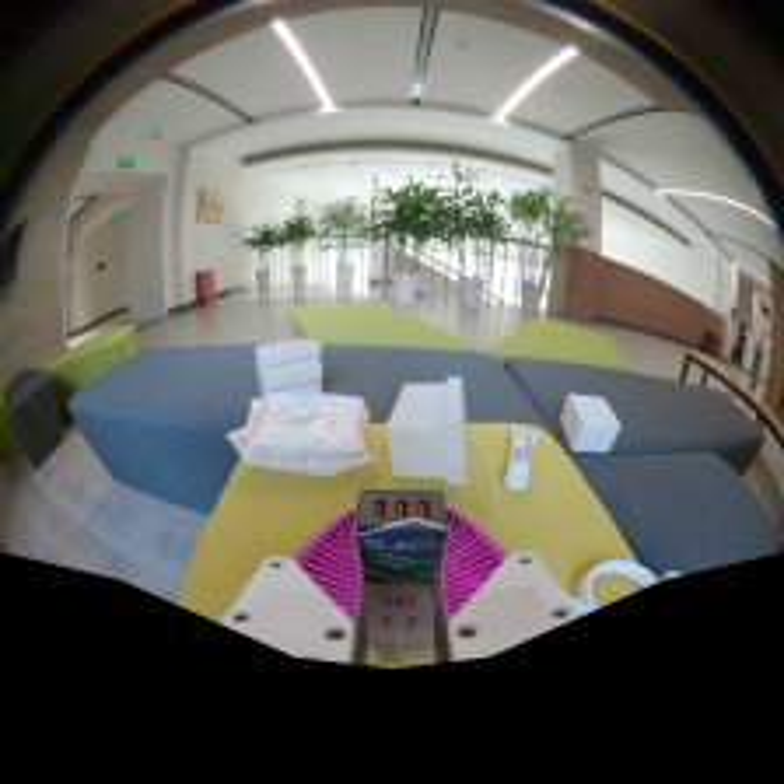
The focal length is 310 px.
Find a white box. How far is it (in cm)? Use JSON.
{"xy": [428, 432], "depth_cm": 28.7}
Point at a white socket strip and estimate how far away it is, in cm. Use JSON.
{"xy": [397, 631], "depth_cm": 12.9}
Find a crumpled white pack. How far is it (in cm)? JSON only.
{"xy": [302, 432], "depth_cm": 32.1}
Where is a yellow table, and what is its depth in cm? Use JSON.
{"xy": [253, 512], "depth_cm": 25.9}
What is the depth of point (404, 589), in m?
0.154
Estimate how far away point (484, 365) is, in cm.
77.8
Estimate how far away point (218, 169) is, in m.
3.789
